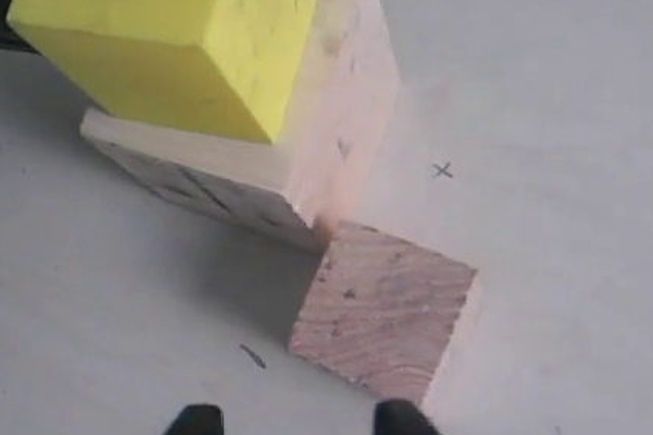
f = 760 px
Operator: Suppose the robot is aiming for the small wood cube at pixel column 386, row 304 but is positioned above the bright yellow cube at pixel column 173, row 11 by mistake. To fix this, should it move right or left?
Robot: right
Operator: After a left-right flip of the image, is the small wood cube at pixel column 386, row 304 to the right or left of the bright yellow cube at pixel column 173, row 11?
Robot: left
